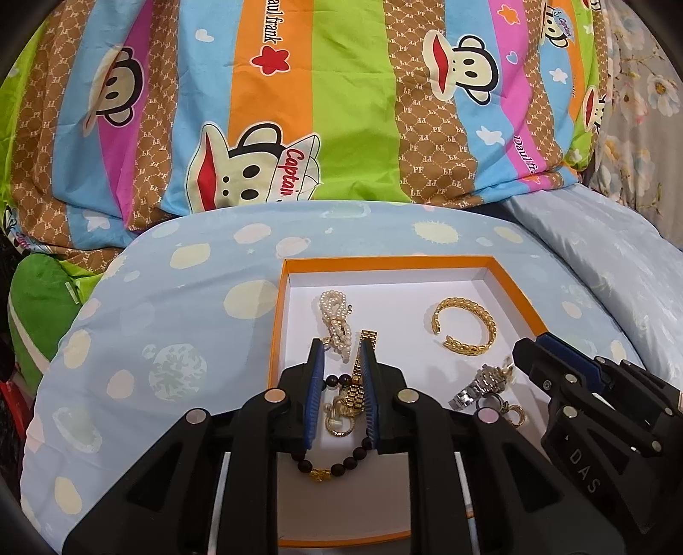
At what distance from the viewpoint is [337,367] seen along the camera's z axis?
0.172m

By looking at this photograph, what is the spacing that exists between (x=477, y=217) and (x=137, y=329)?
473 mm

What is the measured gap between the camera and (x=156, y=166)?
0.347 metres

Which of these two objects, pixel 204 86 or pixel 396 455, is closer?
pixel 396 455

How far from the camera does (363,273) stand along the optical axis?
0.232m

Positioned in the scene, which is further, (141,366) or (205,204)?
(205,204)

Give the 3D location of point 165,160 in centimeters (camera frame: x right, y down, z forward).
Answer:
(-30.9, -20.5, 35.2)

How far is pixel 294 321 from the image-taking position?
203 mm

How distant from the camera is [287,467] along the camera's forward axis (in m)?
0.117

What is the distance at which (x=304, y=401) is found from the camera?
0.245 feet

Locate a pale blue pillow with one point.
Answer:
[618,265]

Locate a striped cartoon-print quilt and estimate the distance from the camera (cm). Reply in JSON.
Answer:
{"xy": [298, 106], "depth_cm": 34.7}

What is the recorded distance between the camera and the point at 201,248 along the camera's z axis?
277 mm

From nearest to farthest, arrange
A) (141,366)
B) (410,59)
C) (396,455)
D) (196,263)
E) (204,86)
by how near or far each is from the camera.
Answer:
(396,455) < (141,366) < (196,263) < (204,86) < (410,59)

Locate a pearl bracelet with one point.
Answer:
(337, 318)

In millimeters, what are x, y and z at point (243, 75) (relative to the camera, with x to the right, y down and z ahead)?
(-154, -318, 302)

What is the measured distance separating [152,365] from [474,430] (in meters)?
0.211

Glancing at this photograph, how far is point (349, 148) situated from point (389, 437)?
40.2cm

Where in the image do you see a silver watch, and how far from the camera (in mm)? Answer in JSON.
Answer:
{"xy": [482, 384], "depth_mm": 144}

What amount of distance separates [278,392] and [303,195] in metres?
0.331

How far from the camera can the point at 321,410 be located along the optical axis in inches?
5.81

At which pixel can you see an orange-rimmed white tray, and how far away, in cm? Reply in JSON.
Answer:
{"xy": [384, 261], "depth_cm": 22.8}

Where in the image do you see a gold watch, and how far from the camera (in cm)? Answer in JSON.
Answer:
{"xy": [354, 384], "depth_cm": 15.5}
